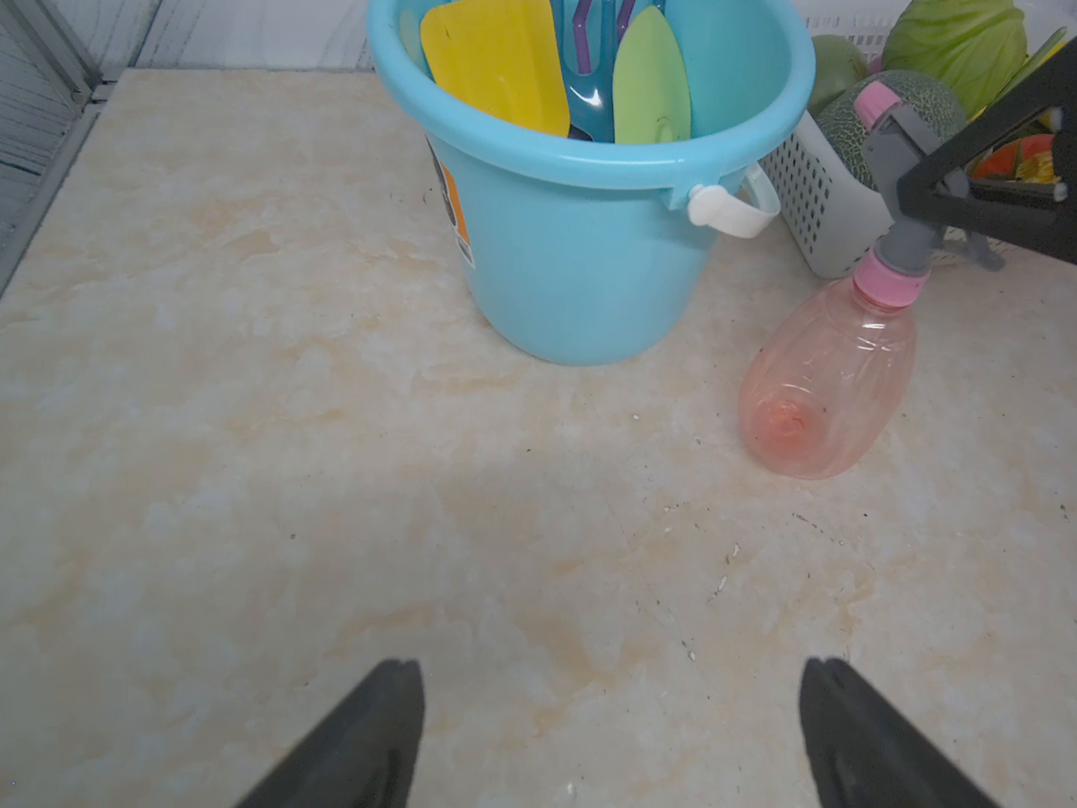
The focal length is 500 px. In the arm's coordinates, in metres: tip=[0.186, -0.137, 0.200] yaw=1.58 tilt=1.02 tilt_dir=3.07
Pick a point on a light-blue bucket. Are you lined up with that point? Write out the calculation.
Light-blue bucket: at (587, 243)
Going straight down, the gripper lands at: (547, 692)
Offset right in the image ~ 0.007 m
Offset up in the image ~ 0.169 m
Image right, in the arm's axes = (cos(yaw), sin(yaw)) = (cos(1.58), sin(1.58)) = (-0.009, 1.000)
Image up, in the arm's axes = (-sin(yaw), cos(yaw)) = (-1.000, -0.009)
Move = offset right * image right + offset up * image up = 0.007 * (-0.009, 1.000) + 0.169 * (-1.000, -0.009) = (-0.169, 0.005) m
New position = tip + move = (0.186, -0.137) + (-0.169, 0.005) = (0.017, -0.132) m
Length of the move = sqrt((-0.169)**2 + 0.005**2) = 0.169 m
Lined up (within 0.02 m)? 0.169 >= 0.02, so no
